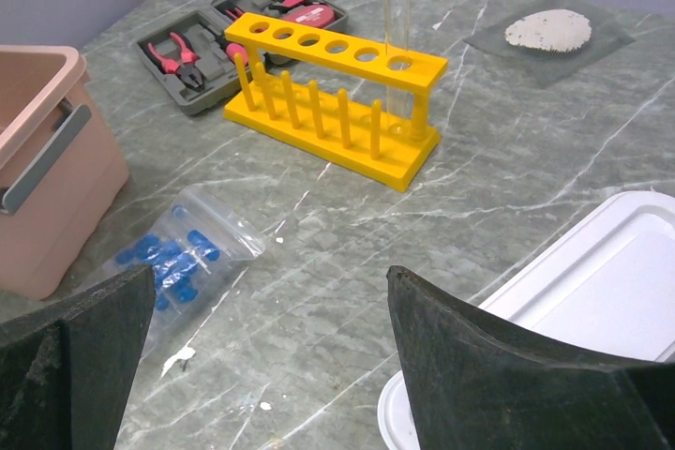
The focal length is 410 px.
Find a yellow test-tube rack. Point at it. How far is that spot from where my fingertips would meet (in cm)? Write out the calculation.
Where the fingertips would meet: pixel (269, 274), depth ≈ 14.9 cm
Yellow test-tube rack: pixel (375, 142), depth ≈ 37.3 cm
Forward = object depth - fingertip depth = 37.3 - 14.9 = 22.4 cm
Right of the fingertips ≈ 8.9 cm
Down from the fingertips ≈ -9.2 cm
Distance = √(forward² + right² + down²) = √(22.4² + 8.9² + (-9.2)²) = 25.8 cm
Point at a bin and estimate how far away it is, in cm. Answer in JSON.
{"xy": [5, 171], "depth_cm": 30.3}
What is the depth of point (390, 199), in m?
0.378
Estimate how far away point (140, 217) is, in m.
0.426
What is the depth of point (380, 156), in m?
0.390
